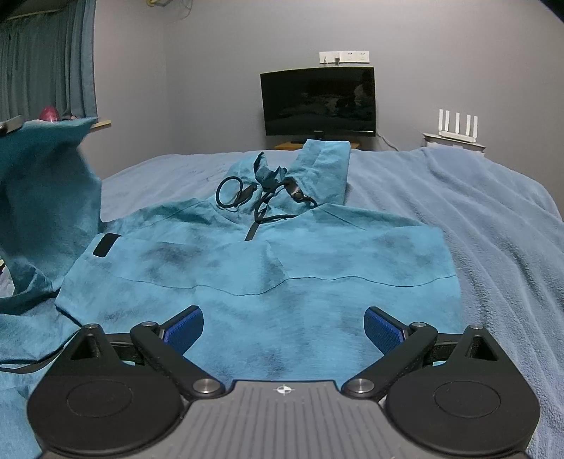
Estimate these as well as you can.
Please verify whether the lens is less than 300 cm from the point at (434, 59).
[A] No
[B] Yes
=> B
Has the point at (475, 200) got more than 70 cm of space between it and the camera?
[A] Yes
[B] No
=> B
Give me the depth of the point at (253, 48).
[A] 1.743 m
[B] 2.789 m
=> A
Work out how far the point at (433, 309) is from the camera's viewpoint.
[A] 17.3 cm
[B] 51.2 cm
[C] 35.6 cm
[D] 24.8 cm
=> D
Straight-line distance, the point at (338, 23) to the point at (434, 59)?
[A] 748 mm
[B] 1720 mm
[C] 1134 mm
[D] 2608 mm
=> A
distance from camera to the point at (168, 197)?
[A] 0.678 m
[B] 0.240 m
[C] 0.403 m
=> A
